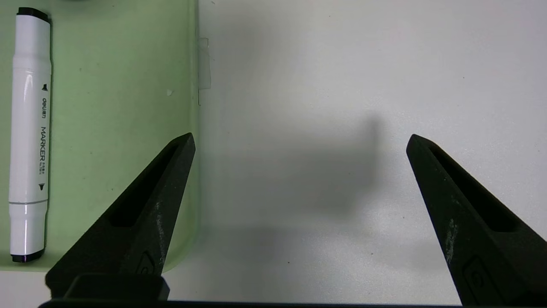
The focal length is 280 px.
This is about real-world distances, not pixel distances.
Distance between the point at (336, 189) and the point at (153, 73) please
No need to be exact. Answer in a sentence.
Measured point to point, the point at (336, 189) and the point at (153, 73) are 13 cm apart.
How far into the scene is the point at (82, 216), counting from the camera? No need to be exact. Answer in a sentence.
The image puts the point at (82, 216) at a depth of 18 cm.
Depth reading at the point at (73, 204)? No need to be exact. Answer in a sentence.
The z-distance from the camera to the point at (73, 204) is 18 cm.
